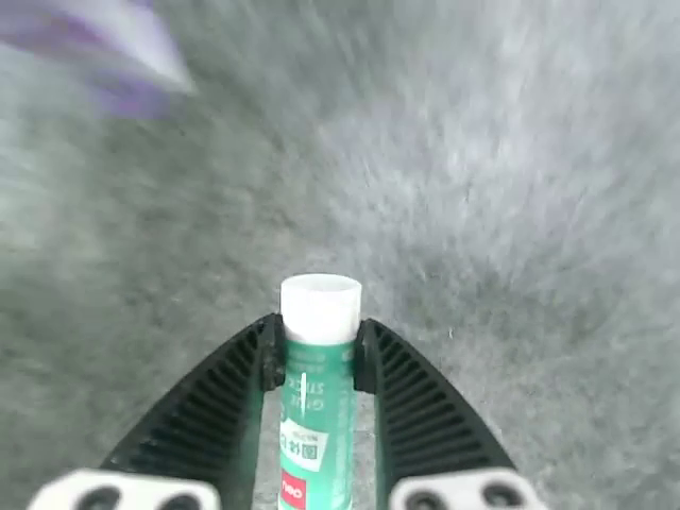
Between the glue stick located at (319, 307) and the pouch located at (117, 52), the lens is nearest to the glue stick.
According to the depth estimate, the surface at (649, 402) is 19.3 cm from the camera.
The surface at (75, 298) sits 18.8 cm from the camera.
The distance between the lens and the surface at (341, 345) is 12.2 cm.
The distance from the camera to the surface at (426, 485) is 7.4 cm.
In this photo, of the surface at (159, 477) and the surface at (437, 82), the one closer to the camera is the surface at (159, 477).
